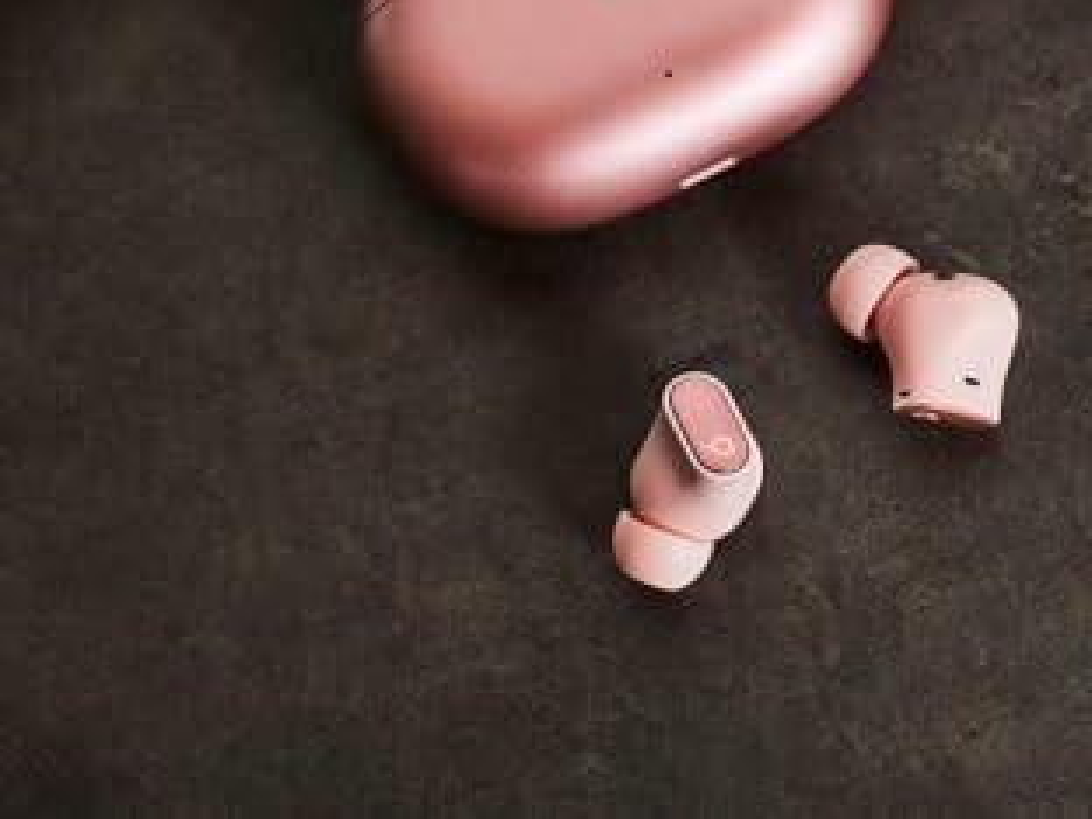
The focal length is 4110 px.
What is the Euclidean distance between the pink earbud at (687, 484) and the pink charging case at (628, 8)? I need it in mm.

63

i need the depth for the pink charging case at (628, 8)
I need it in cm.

54.1

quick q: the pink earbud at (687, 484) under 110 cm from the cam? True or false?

True.

